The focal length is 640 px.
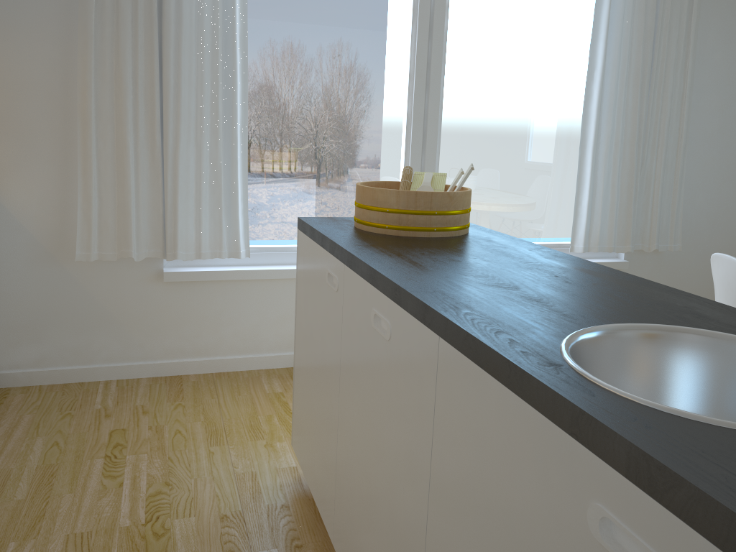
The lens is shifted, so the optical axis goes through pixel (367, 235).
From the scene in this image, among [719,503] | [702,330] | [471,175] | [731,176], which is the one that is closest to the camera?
[719,503]

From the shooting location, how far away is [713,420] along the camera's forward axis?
0.71 m

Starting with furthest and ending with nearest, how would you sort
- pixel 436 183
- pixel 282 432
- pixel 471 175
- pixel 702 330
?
1. pixel 471 175
2. pixel 282 432
3. pixel 436 183
4. pixel 702 330

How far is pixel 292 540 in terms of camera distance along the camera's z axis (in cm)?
196

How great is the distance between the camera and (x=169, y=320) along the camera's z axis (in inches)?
124

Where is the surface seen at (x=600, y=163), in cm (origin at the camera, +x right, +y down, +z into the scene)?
(135, -42, 370)

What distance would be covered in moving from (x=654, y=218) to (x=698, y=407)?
3062 mm

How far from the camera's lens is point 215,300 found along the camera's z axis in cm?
321

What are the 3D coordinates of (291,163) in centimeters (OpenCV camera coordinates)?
(-40, -38, 331)

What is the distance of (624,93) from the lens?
11.9 ft

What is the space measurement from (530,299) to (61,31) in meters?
2.51

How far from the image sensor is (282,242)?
336 cm

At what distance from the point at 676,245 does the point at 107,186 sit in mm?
3294

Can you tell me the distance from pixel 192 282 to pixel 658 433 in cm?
275

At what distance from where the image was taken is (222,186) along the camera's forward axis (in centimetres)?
302

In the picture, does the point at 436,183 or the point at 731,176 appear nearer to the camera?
the point at 436,183

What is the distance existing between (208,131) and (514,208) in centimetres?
183

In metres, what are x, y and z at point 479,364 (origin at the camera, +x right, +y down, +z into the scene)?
(0.17, 0.19, 0.96)

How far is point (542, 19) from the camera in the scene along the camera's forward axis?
11.9ft

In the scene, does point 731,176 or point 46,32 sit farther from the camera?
point 731,176

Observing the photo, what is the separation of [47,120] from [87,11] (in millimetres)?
512

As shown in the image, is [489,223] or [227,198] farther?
[489,223]

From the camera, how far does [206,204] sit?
3010 millimetres
